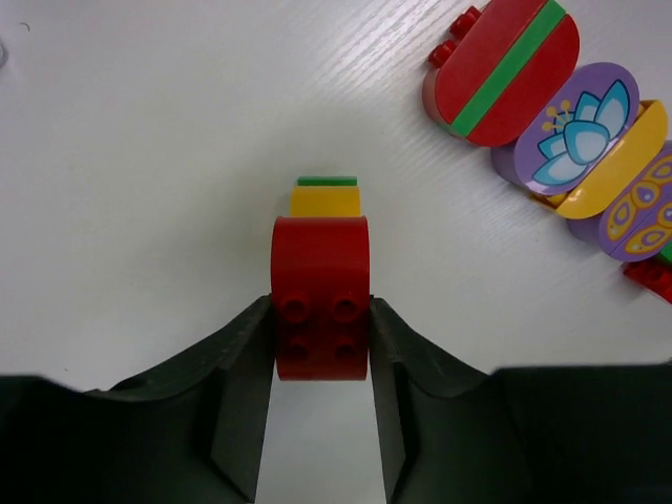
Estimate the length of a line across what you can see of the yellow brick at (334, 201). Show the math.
Physical span ~ 2.9 cm
Endpoints: (291, 201), (359, 201)
Span in the image = 359 - 291 = 68 px
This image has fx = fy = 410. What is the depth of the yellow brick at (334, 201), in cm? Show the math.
Distance = focal length * physical span / span in the image = 410 * 2.9 / 68 = 17.5 cm
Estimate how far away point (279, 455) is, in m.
0.29
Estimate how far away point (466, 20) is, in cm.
17.6
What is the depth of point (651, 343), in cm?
25.5
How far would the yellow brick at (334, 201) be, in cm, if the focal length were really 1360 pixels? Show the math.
Distance = focal length * physical span / span in the image = 1360 * 2.9 / 68 = 58.0 cm
